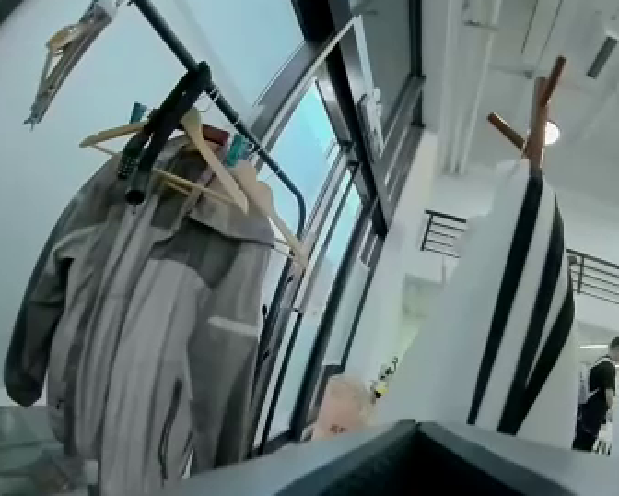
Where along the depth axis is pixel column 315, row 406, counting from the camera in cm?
259 cm from the camera.
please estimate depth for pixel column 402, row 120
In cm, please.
Around 319 cm.
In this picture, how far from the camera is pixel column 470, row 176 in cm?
Estimated at 482 cm.
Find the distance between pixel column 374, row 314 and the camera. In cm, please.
Approximately 342 cm.
